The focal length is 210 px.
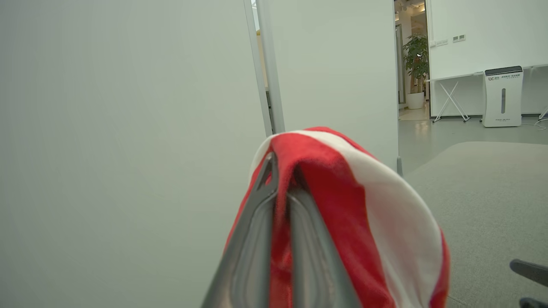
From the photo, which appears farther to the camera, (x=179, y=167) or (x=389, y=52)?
(x=389, y=52)

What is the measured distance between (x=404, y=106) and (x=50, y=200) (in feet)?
17.58

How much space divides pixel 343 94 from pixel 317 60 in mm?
216

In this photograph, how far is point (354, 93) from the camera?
998 millimetres

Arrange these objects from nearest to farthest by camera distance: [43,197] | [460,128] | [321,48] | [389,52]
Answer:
[43,197], [321,48], [389,52], [460,128]

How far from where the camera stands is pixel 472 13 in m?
2.64

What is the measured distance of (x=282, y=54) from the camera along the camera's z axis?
729 millimetres

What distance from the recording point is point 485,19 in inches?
100.55

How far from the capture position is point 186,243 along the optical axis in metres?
0.58

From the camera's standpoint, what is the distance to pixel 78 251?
43.0 centimetres

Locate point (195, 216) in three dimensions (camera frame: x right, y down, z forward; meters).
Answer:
(-0.223, 0.194, 0.588)

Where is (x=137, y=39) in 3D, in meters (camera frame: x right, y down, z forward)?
(-0.317, -0.252, 0.471)

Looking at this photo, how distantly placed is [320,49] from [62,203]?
2.985 ft

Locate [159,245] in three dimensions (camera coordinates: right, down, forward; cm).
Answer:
(-29.7, 25.3, 53.2)

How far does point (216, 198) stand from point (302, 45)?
619 mm

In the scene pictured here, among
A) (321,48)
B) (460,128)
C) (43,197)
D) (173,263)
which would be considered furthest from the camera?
(460,128)

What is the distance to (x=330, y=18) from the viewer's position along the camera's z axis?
0.86 metres

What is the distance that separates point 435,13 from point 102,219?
431.5cm

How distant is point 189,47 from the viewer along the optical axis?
0.55 meters

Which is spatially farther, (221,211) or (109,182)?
(221,211)

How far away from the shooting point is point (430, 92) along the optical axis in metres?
3.37

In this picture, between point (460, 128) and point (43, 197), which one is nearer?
point (43, 197)

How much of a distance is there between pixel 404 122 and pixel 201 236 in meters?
3.97
